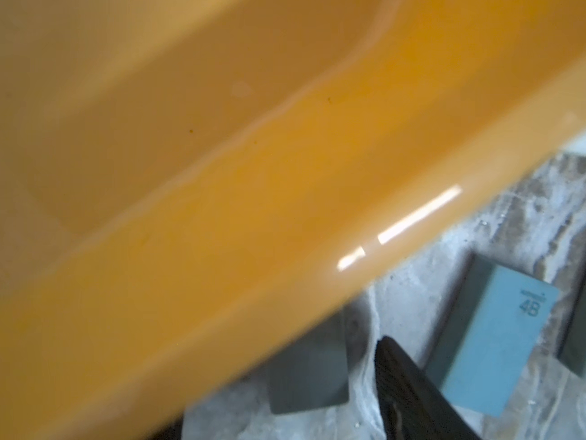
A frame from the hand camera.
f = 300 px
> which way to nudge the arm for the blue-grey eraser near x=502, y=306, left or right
Right for the blue-grey eraser near x=502, y=306.
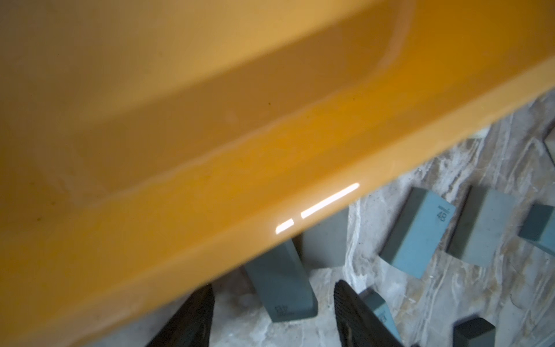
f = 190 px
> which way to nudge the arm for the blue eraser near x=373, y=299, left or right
Right for the blue eraser near x=373, y=299.
